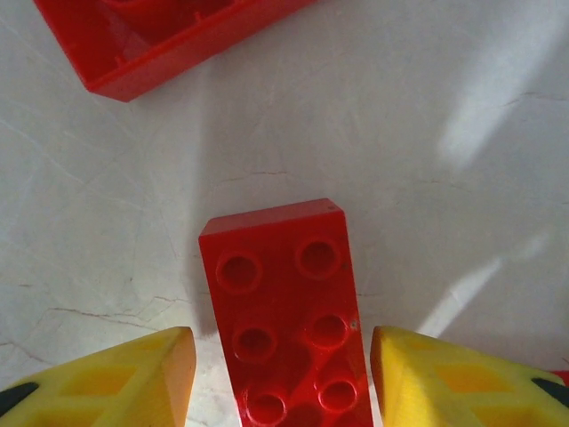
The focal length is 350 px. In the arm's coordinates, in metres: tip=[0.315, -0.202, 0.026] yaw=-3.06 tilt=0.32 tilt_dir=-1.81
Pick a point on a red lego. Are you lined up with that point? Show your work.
Red lego: at (277, 262)
Where the gripper would land: (282, 346)
Gap right in the picture ≈ -0.002 m
Gap up in the picture ≈ 0.028 m
Picture right, in the arm's axes = (cos(yaw), sin(yaw)) = (cos(-3.06), sin(-3.06)) = (-0.997, -0.082)
Picture up, in the arm's axes = (-sin(yaw), cos(yaw)) = (0.082, -0.997)
Move = gap right × picture right + gap up × picture up = -0.002 × (-0.997, -0.082) + 0.028 × (0.082, -0.997) = (0.004, -0.028) m
Goal = tip + move = (0.315, -0.202) + (0.004, -0.028) = (0.319, -0.230) m
Length of the move = √(0.004² + (-0.028)²) = 0.028 m
Lined up (within 0.02 m)? 0.028 ≥ 0.02, so no
